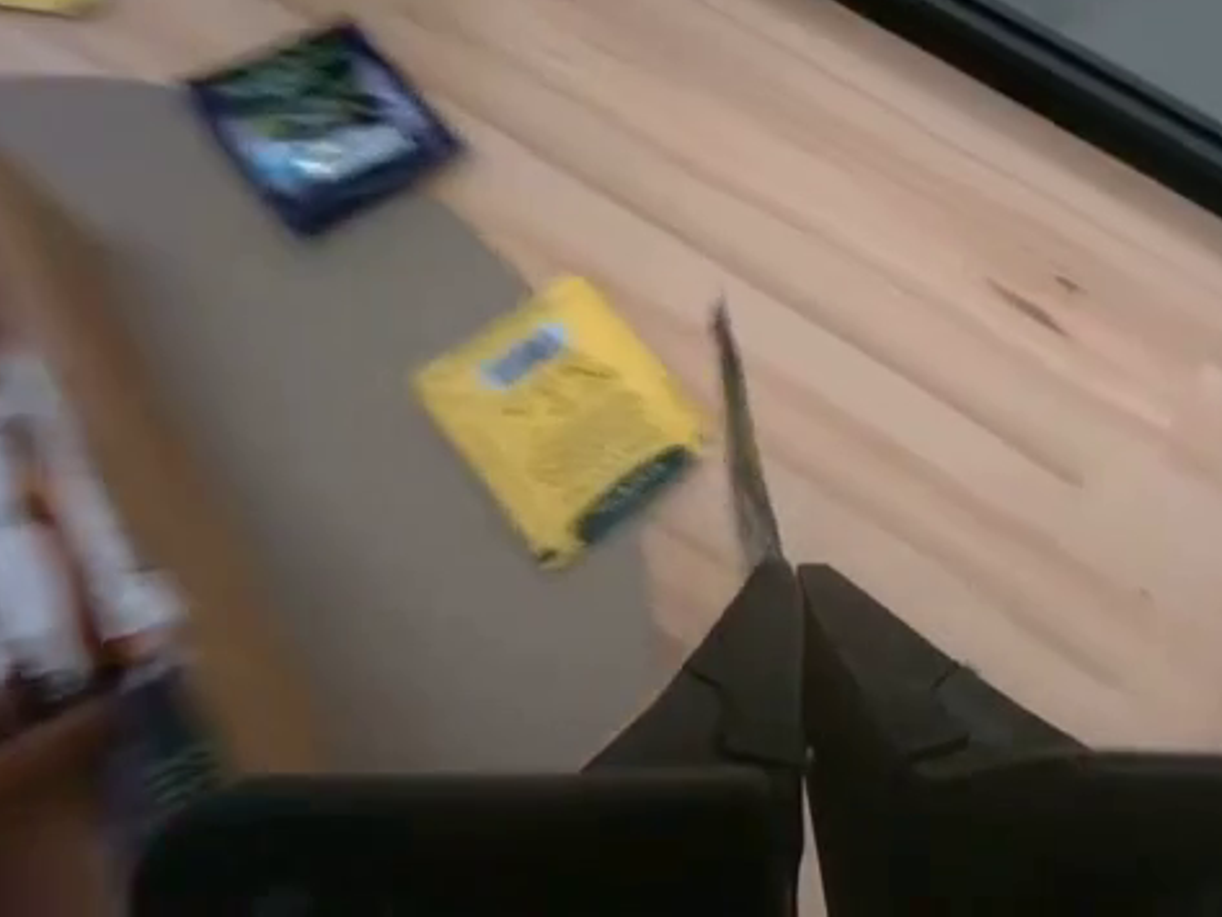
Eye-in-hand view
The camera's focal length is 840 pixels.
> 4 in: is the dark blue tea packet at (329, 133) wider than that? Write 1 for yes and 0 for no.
0
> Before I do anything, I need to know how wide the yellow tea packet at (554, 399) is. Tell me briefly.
About 2.5 in.
